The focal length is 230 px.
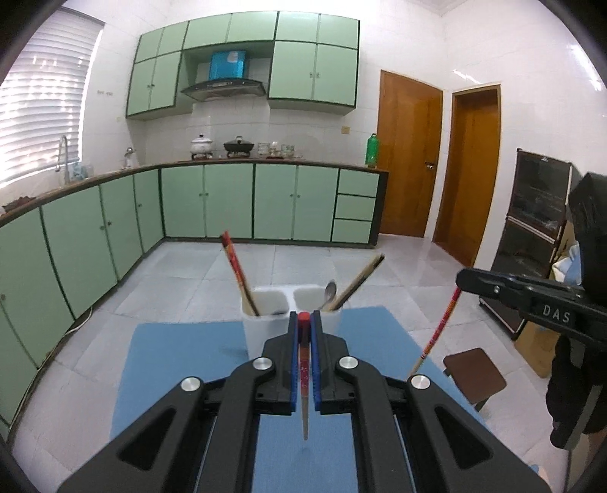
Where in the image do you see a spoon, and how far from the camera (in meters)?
[329, 293], 0.377 meters

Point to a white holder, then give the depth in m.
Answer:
(265, 303), 0.371 m

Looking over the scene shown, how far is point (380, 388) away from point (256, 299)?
317 mm

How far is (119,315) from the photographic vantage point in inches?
41.27

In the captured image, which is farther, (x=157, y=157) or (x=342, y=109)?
(x=157, y=157)

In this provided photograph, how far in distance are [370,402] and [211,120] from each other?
271.9 cm

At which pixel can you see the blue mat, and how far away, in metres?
(182,364), 0.340 metres

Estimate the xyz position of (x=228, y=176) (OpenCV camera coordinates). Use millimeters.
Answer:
(-648, -710, 1877)

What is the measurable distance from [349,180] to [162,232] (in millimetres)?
1863

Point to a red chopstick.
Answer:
(304, 373)

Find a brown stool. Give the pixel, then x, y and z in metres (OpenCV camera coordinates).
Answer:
(474,373), at (0.650, 0.440, 0.623)

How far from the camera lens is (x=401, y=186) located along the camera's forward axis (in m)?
2.528

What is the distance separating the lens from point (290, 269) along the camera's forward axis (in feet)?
5.827

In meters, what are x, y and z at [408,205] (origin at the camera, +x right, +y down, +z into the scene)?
(1.318, -0.649, 2.640)

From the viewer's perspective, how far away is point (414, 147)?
2.321 m

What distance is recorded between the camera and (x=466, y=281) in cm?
15.9

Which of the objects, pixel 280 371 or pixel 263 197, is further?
pixel 263 197

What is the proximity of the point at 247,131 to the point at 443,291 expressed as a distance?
7.898 ft

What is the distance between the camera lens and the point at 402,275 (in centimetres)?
182.0

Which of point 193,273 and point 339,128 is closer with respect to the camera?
point 193,273

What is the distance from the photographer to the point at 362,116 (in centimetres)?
215.0

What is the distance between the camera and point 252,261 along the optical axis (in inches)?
72.04
